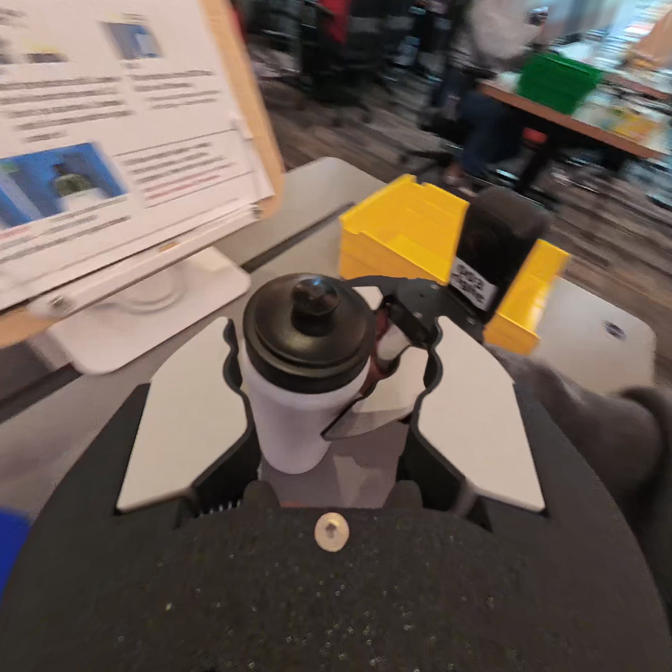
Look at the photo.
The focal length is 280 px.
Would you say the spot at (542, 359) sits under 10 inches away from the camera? No
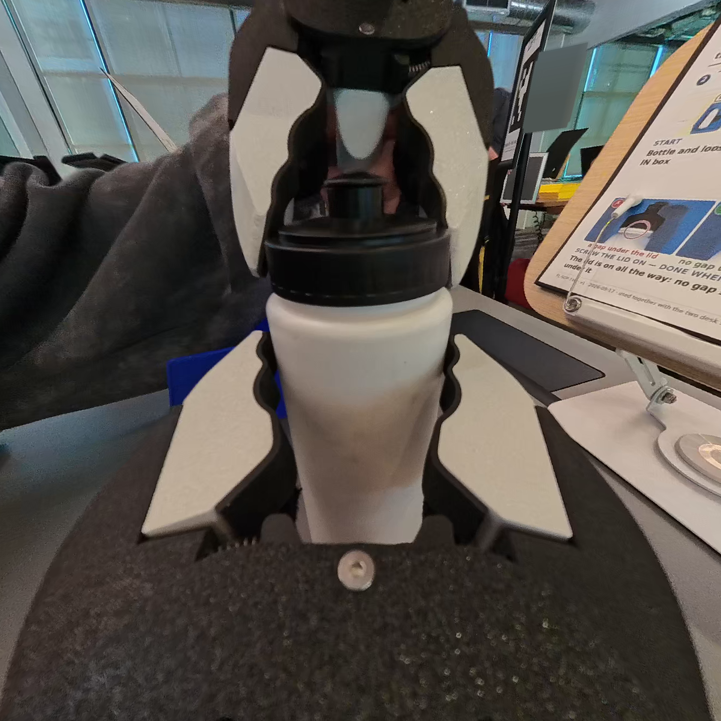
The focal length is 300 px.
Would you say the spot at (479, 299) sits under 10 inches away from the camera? No
